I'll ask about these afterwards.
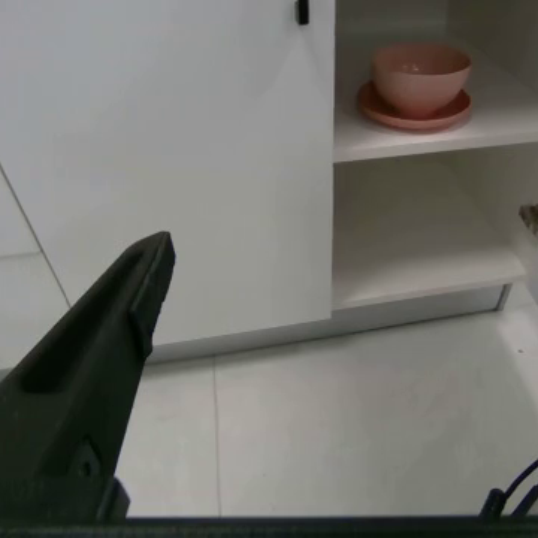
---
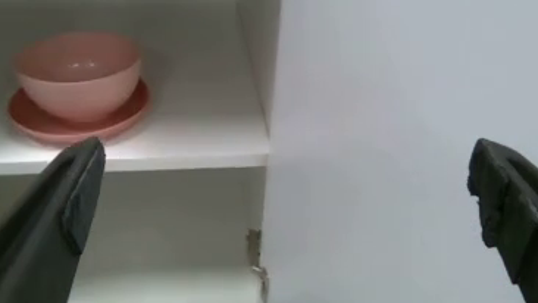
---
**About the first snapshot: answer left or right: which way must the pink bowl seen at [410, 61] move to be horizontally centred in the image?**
Left.

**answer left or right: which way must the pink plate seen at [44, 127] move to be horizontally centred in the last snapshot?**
Right.

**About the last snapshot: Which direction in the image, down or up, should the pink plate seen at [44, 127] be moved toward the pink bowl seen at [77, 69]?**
Up.

